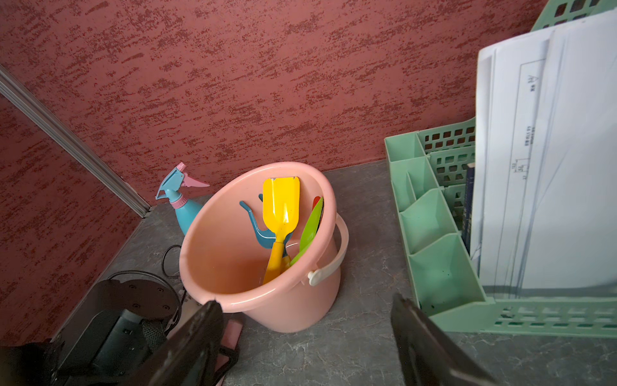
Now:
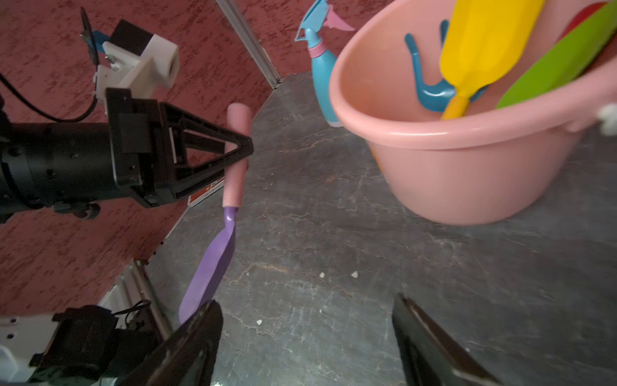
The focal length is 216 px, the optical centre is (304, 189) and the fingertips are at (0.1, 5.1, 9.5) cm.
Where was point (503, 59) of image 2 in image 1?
[293, 218]
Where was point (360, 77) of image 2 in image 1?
[203, 246]
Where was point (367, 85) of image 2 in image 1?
[212, 248]
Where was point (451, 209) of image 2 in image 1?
[294, 323]
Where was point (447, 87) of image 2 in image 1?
[271, 233]
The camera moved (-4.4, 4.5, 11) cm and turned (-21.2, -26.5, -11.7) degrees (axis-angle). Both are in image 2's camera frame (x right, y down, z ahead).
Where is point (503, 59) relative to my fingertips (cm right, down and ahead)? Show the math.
Match in image 1: (293, 218)
Lens distortion: small
With the camera's turn undone = (293, 218) rotated by (21.2, 26.5, 11.7) degrees = (402, 143)
Shift in x = 402 − 503 = -101 px
Pixels from centre = 402 − 304 = 98 px
Depth = (focal length × move right − pixels from centre × move ahead) / shift = (216 × (-4.4) − 98 × 11) / (-101) = (-950.4 − 1078) / (-101) = -2028.4 / (-101) = 20.1 cm
Right of the camera ≈ 18.6 cm
Down from the camera ≈ -11.2 cm
Offset = (right, down, depth) − fingertips = (18.6, -11.2, 20.1) − (0.1, 5.1, 9.5) = (18.5, -16.3, 10.6) cm
Is that point where the fingertips would close? no
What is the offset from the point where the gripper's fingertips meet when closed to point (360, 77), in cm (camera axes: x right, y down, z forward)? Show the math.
Match in image 1: (203, 246)
Lens distortion: small, but non-square pixels can throw off triangulation
Depth ≈ 23.9 cm
Right of the camera ≈ 6.2 cm
Down from the camera ≈ -11.5 cm
Offset = (right, down, depth) − fingertips = (6.2, -11.5, 23.9) − (0.1, 5.1, 9.5) = (6.1, -16.6, 14.4) cm
Is that point where the fingertips would close? no
